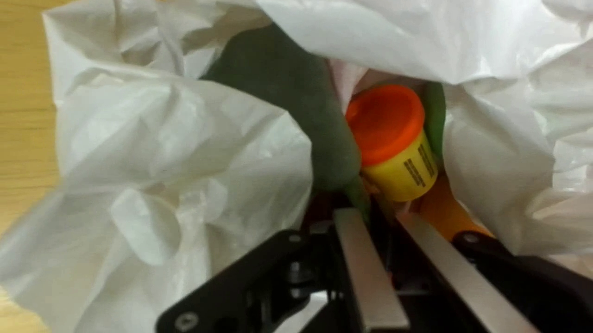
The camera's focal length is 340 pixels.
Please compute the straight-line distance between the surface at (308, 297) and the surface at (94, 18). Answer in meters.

0.131 m

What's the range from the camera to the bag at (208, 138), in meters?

0.126 m

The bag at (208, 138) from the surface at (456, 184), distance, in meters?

0.104 m

